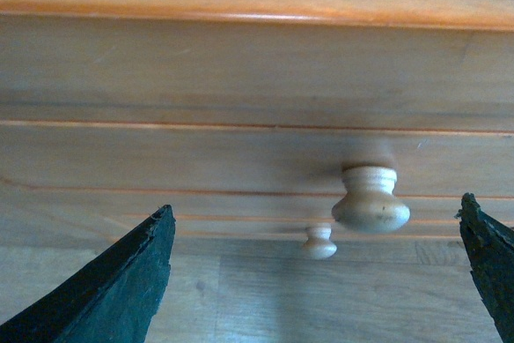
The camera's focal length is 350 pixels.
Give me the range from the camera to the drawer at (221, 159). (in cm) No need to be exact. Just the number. 11
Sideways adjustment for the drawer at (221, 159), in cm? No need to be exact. left: 3
